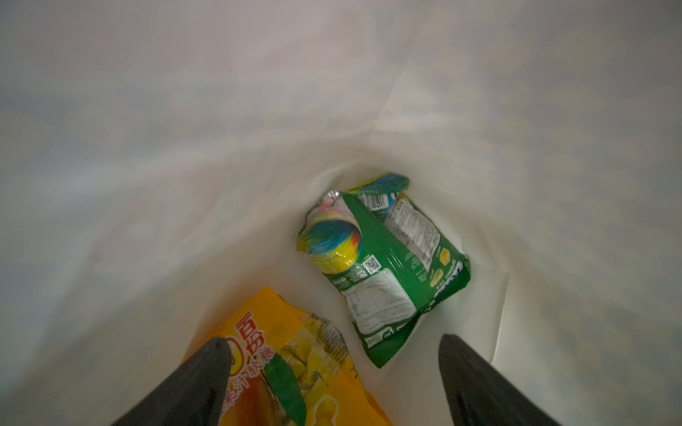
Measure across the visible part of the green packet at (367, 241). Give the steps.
Actual span ≈ 13.6 cm
Endpoints: (330, 192), (423, 314)
Span in pixels = √((423 - 330)² + (314 - 192)²) = 153 px
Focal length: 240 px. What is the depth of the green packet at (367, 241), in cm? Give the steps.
Distance = focal length × actual span / span in pixels = 240 × 13.6 / 153 = 21.3 cm
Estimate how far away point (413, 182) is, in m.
0.215
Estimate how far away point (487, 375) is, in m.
0.069
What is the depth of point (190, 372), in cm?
7.2
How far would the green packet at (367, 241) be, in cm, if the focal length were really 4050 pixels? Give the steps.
Distance = focal length × actual span / span in pixels = 4050 × 13.6 / 153 = 360.0 cm
